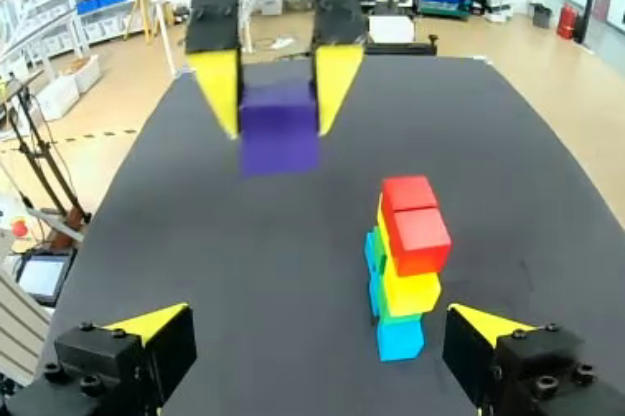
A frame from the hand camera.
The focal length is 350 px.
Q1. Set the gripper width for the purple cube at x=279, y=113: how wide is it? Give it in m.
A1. 0.031 m.

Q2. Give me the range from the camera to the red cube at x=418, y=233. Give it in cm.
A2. 20.3 cm.

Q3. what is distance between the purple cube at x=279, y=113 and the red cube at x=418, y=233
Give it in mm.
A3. 114 mm.

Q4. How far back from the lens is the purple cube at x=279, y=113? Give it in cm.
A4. 13.5 cm.

